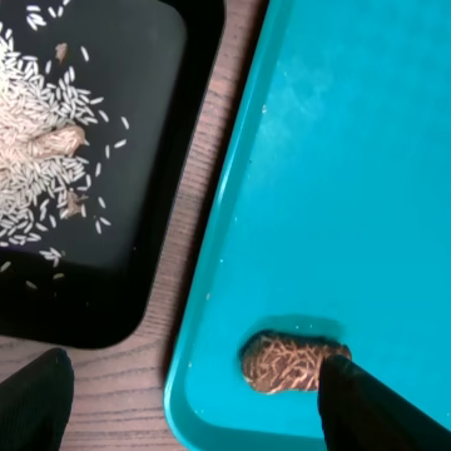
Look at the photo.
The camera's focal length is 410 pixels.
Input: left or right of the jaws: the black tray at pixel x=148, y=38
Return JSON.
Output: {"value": "left"}
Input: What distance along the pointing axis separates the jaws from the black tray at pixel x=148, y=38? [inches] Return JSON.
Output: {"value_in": 6.3}
